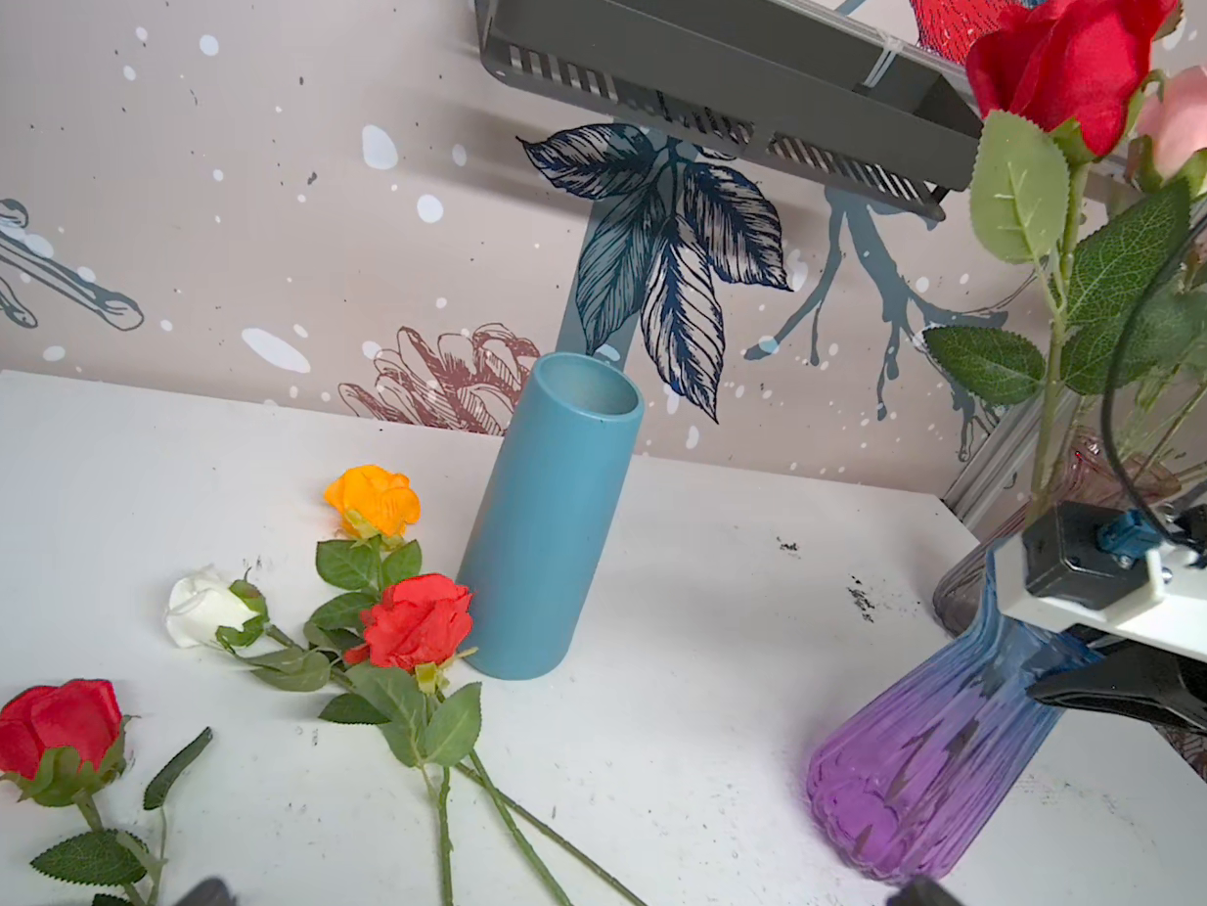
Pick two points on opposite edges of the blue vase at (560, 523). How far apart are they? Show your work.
True size ≈ 8.1 cm
Endpoints: (484, 497), (605, 538)
Size in the image = sqrt((605 - 484)^2 + (538 - 497)^2) = 128 px
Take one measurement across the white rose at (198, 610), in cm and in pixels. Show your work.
True size ≈ 4.5 cm
Endpoints: (168, 632), (229, 589)
Size in the image = sqrt((229 - 168)^2 + (632 - 589)^2) = 75 px
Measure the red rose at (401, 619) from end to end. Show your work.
True size ≈ 6.9 cm
Endpoints: (362, 615), (471, 628)
Size in the image = sqrt((471 - 362)^2 + (628 - 615)^2) = 110 px
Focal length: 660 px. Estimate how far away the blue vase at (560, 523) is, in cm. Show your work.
Distance from the camera = focal length * true size / size in the image = 660 * 8.1 / 128 = 41.8 cm
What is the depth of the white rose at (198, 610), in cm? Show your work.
Distance from the camera = focal length * true size / size in the image = 660 * 4.5 / 75 = 39.6 cm
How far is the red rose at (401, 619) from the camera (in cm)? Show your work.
Distance from the camera = focal length * true size / size in the image = 660 * 6.9 / 110 = 41.4 cm
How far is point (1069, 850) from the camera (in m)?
0.53
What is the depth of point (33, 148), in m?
0.52
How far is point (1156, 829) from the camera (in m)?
0.57
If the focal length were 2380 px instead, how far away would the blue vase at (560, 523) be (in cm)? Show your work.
Distance from the camera = focal length * true size / size in the image = 2380 * 8.1 / 128 = 150.6 cm
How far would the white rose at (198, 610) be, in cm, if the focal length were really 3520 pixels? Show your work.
Distance from the camera = focal length * true size / size in the image = 3520 * 4.5 / 75 = 211.2 cm
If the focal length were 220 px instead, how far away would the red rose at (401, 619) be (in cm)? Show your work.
Distance from the camera = focal length * true size / size in the image = 220 * 6.9 / 110 = 13.8 cm
